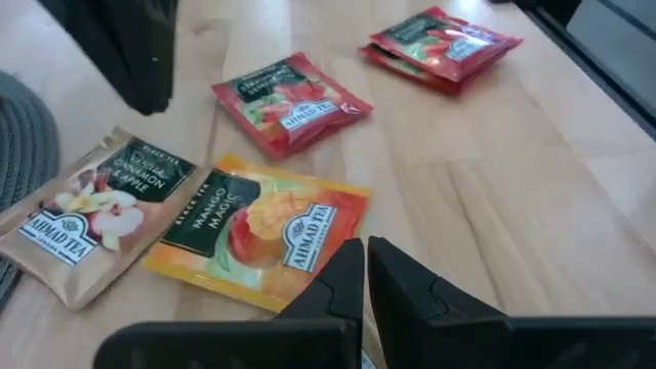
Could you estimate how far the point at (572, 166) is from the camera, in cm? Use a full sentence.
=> The point at (572, 166) has a depth from the camera of 15.6 centimetres.
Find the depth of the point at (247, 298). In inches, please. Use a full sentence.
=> From the lens, the point at (247, 298) is about 4.7 inches away.
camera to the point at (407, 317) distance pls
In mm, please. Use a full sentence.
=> The point at (407, 317) lies at roughly 67 millimetres from the camera.
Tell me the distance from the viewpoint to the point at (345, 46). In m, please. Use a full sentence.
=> The distance from the camera to the point at (345, 46) is 0.233 metres.
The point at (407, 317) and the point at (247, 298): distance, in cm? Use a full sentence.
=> A straight line from the point at (407, 317) to the point at (247, 298) would be 7.1 centimetres long.
